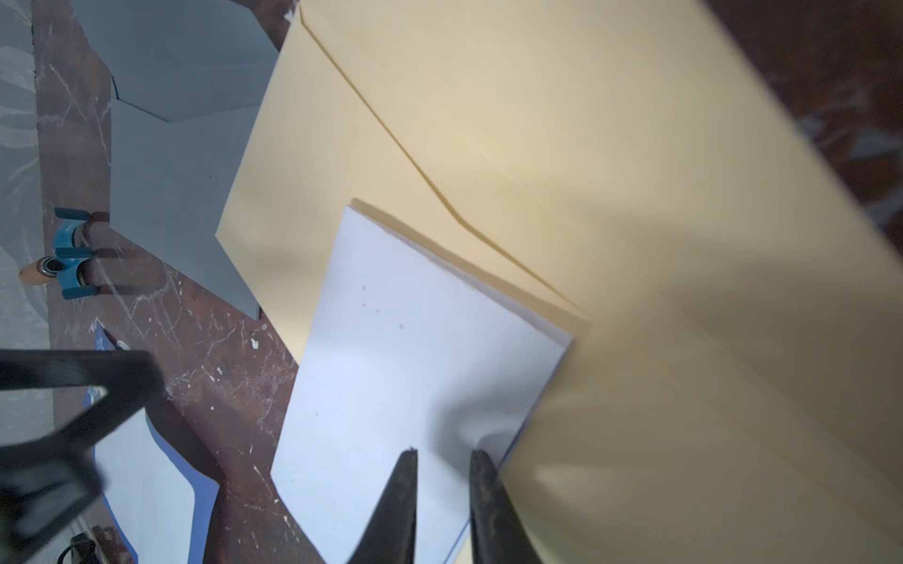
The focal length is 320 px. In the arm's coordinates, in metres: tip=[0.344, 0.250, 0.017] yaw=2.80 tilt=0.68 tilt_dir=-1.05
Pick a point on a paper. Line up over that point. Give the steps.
Paper: pixel (428, 367)
Spot straight below the gripper: (453, 455)
Gap right in the picture ~ -0.009 m
Gap up in the picture ~ 0.025 m
Picture right, in the arm's axes = (cos(yaw), sin(yaw)) = (cos(2.80), sin(2.80)) = (-0.942, 0.335)
Picture up, in the arm's axes = (-sin(yaw), cos(yaw)) = (-0.335, -0.942)
Move = gap right * picture right + gap up * picture up = -0.009 * (-0.942, 0.335) + 0.025 * (-0.335, -0.942) = (0.000, -0.027) m
New position = tip + move = (0.344, 0.250) + (0.000, -0.027) = (0.344, 0.223) m
Distance to move = sqrt(0.000**2 + (-0.027)**2) = 0.027 m
Already lined up (within 0.02 m)? 0.027 >= 0.02, so no
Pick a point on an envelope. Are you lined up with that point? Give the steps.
Envelope: pixel (572, 142)
Spot straight below the gripper: (453, 455)
Gap right in the picture ~ 0.033 m
Gap up in the picture ~ 0.085 m
Picture right, in the arm's axes = (cos(yaw), sin(yaw)) = (cos(2.80), sin(2.80)) = (-0.942, 0.335)
Picture up, in the arm's axes = (-sin(yaw), cos(yaw)) = (-0.335, -0.942)
Move = gap right * picture right + gap up * picture up = 0.033 * (-0.942, 0.335) + 0.085 * (-0.335, -0.942) = (-0.060, -0.069) m
New position = tip + move = (0.344, 0.250) + (-0.060, -0.069) = (0.284, 0.181) m
Distance to move = sqrt((-0.060)**2 + (-0.069)**2) = 0.091 m
Lined up (within 0.02 m)? 0.091 >= 0.02, so no
